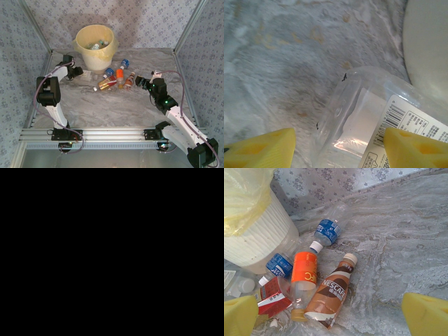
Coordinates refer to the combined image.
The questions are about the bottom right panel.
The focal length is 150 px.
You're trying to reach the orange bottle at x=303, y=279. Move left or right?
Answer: left
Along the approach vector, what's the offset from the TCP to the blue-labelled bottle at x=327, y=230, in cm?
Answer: approximately 29.7 cm
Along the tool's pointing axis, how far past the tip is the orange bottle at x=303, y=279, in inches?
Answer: approximately 7.4 in
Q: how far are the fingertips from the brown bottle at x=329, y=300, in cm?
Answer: approximately 18.5 cm
